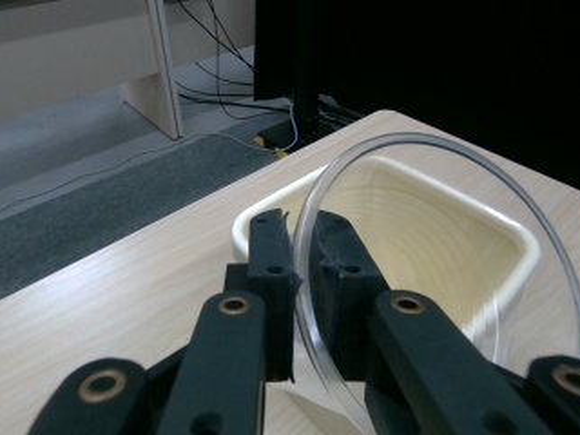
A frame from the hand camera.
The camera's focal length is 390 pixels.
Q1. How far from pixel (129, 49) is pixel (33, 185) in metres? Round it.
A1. 0.7 m

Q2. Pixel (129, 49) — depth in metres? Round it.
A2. 1.5 m

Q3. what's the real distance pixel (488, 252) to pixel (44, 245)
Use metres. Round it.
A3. 1.4 m

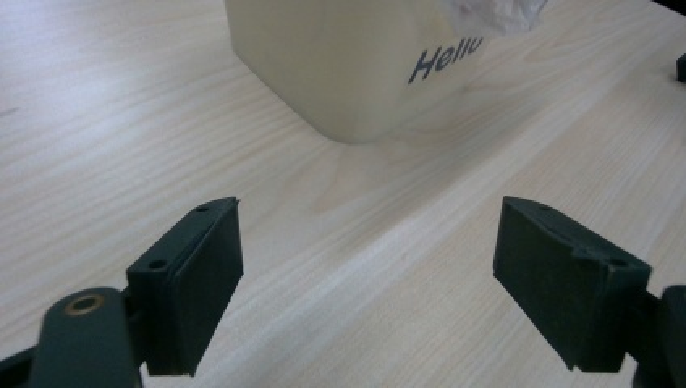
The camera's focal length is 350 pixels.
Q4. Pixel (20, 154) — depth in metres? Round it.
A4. 0.2 m

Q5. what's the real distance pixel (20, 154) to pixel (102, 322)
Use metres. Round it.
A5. 0.2 m

